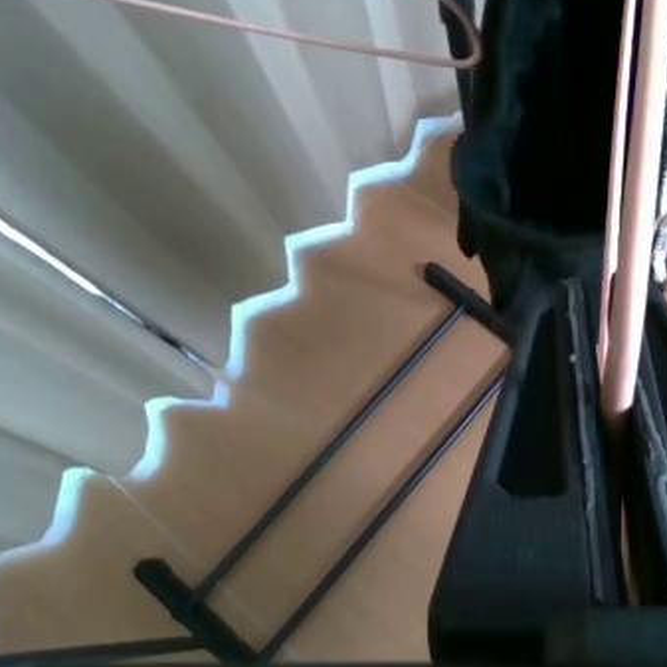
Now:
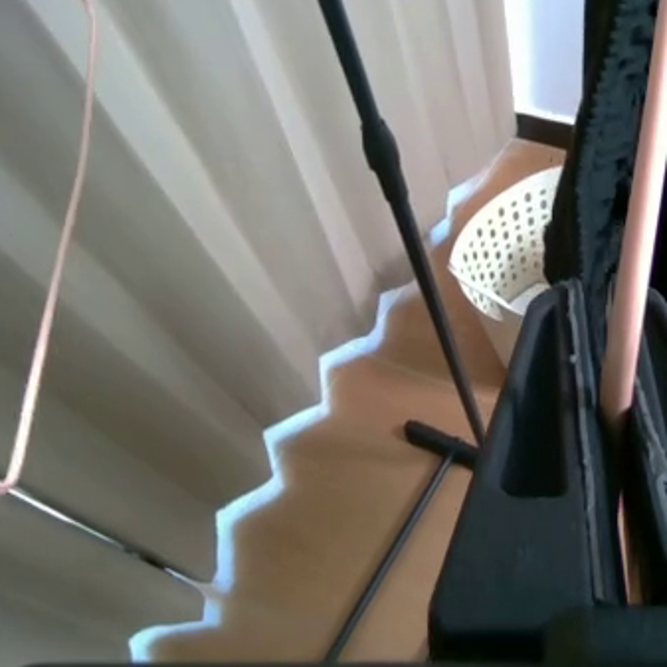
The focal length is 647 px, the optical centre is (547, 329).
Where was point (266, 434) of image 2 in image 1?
[287, 240]
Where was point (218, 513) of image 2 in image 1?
[234, 307]
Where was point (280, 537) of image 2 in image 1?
[288, 341]
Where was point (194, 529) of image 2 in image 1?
[211, 318]
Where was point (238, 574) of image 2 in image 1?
[248, 366]
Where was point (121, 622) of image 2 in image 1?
[138, 387]
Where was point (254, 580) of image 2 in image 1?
[262, 375]
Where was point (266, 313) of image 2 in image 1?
[306, 122]
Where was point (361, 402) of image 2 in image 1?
[385, 229]
